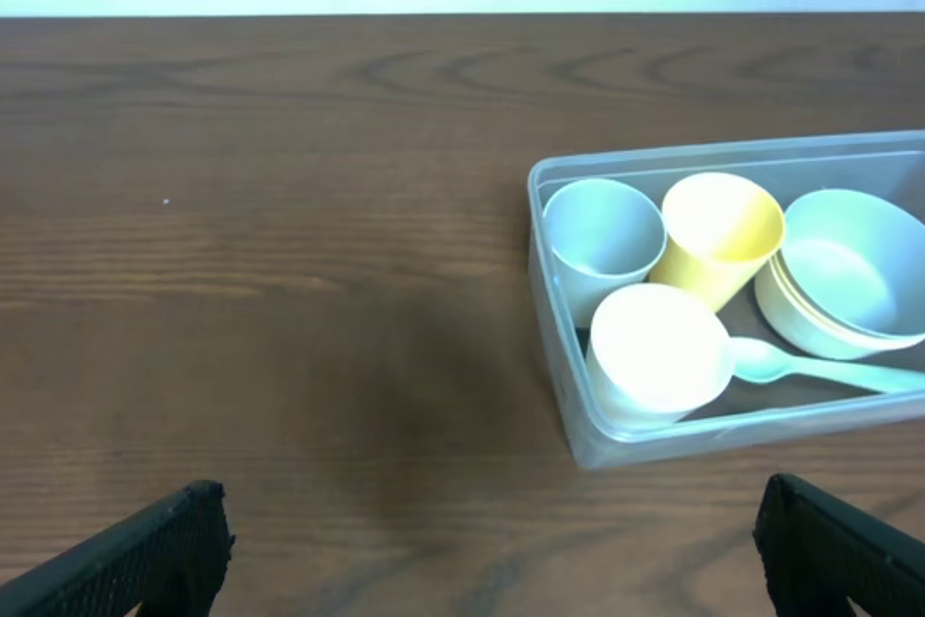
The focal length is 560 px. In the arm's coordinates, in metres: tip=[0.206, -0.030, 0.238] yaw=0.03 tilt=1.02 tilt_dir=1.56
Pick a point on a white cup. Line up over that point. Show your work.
White cup: at (658, 362)
Going straight down, the gripper lands at: (447, 609)
Error right in the image ≈ 0.104 m
Error up in the image ≈ 0.111 m
Image right, in the arm's axes = (cos(yaw), sin(yaw)) = (cos(0.03), sin(0.03)) = (1.000, 0.030)
Image up, in the arm's axes = (-sin(yaw), cos(yaw)) = (-0.030, 1.000)
Move = error right × image right + error up × image up = 0.104 × (1.000, 0.030) + 0.111 × (-0.030, 1.000) = (0.101, 0.114) m
New position = tip + move = (0.206, -0.030) + (0.101, 0.114) = (0.307, 0.084) m
Length of the move = √(0.101² + 0.114²) = 0.152 m
Lined up before moving (within 0.02 m)? 0.152 ≥ 0.02, so no
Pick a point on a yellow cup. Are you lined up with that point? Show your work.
Yellow cup: at (723, 215)
Going straight down, the gripper lands at: (447, 609)
Error right in the image ≈ 0.175 m
Error up in the image ≈ 0.232 m
Image right, in the arm's axes = (cos(yaw), sin(yaw)) = (cos(0.03), sin(0.03)) = (1.000, 0.030)
Image up, in the arm's axes = (-sin(yaw), cos(yaw)) = (-0.030, 1.000)
Move = error right × image right + error up × image up = 0.175 × (1.000, 0.030) + 0.232 × (-0.030, 1.000) = (0.168, 0.237) m
New position = tip + move = (0.206, -0.030) + (0.168, 0.237) = (0.374, 0.207) m
Length of the move = √(0.168² + 0.237²) = 0.291 m
Lined up (within 0.02 m)? 0.291 ≥ 0.02, so no
